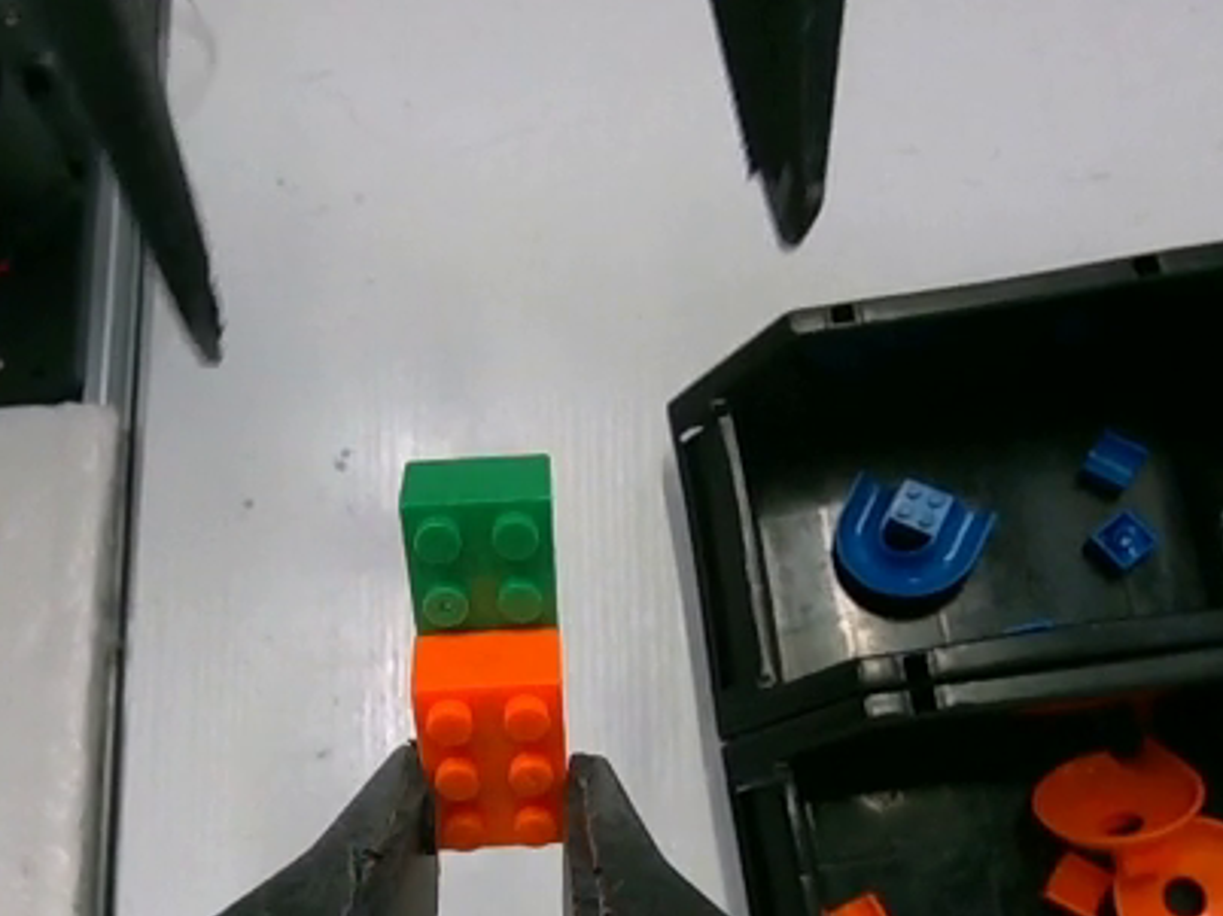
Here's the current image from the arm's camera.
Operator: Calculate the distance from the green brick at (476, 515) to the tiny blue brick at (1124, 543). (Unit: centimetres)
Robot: 33.9 cm
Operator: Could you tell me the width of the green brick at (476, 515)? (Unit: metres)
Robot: 0.015 m
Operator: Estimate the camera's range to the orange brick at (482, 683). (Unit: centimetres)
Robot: 12.6 cm
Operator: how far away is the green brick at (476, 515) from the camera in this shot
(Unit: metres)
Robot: 0.127 m
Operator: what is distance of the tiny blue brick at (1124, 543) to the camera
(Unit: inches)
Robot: 15.7 in
